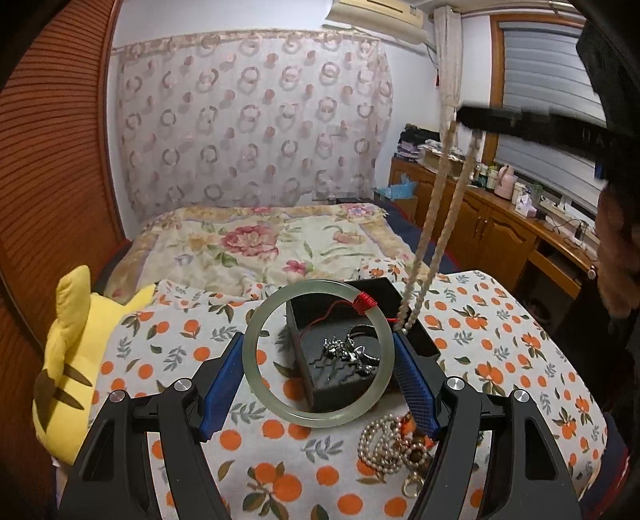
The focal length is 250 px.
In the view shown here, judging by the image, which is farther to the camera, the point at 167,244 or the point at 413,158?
the point at 413,158

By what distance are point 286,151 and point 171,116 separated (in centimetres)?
100.1

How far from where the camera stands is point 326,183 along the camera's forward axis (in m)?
2.053

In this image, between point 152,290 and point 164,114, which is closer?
point 152,290

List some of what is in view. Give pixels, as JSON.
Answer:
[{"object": "jade bangle", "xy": [251, 360]}, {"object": "bead necklace", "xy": [426, 235]}, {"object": "black box", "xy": [416, 340]}]

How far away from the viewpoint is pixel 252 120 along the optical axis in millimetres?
1586

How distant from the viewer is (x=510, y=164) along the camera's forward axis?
133.6 cm

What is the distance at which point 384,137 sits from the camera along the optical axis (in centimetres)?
192.4

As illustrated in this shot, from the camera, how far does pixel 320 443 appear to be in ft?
0.605

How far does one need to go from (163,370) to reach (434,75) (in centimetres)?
278.8

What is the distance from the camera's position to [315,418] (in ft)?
0.325

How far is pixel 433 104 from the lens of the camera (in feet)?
5.928

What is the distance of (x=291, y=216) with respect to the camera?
1.268 m

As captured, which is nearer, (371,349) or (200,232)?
(371,349)

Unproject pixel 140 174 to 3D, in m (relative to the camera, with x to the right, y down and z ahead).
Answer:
(-1.455, -0.799, 1.488)

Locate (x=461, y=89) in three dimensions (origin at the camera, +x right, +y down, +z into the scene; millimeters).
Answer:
(1250, -1612, 1445)

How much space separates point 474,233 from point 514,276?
401 millimetres

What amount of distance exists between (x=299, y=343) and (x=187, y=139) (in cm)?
195.8
